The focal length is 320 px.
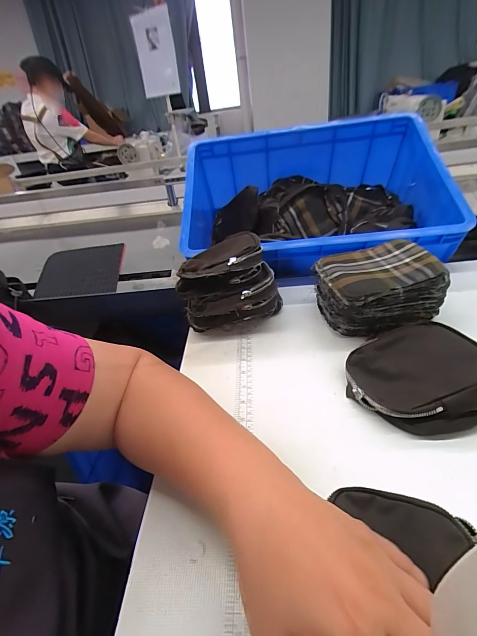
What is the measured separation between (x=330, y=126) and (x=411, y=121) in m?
0.178

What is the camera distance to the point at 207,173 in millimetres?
850

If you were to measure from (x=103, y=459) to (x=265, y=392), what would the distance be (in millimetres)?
581

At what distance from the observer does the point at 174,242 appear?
868 mm

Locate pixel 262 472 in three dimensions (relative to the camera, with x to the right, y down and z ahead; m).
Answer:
(0.017, 0.109, 0.227)

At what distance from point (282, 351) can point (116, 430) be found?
23.9cm

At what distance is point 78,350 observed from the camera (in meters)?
0.297

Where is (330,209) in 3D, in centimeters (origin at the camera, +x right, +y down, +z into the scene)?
(18.9, -22.4, 66.2)

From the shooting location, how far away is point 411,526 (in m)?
0.250

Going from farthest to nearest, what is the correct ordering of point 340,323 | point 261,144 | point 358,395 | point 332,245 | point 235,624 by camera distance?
1. point 261,144
2. point 332,245
3. point 340,323
4. point 358,395
5. point 235,624

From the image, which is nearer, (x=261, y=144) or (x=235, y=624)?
(x=235, y=624)

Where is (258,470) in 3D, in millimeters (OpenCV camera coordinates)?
(14, 108, 228)

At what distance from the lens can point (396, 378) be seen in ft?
1.210

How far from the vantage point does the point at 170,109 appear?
161.8 cm

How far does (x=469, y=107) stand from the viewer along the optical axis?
5.673ft

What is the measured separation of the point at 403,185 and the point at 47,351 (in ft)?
2.892

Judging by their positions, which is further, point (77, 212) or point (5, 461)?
point (77, 212)

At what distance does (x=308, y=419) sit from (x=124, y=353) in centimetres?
21.5

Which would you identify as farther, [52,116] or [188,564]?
[52,116]

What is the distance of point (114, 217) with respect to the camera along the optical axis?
1007 mm

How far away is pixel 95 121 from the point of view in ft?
7.057

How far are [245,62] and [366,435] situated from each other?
2.536m

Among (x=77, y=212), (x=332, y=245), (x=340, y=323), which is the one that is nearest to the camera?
(x=340, y=323)
